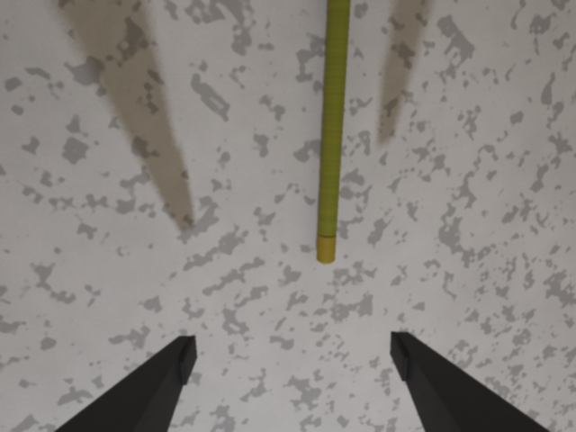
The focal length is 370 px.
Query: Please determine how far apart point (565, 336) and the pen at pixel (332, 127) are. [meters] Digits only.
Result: 0.195
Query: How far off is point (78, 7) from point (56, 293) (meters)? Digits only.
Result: 0.099
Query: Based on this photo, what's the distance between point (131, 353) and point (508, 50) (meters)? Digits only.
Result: 0.202
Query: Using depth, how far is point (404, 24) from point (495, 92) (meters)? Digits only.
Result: 0.053
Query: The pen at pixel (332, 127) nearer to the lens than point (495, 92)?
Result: yes
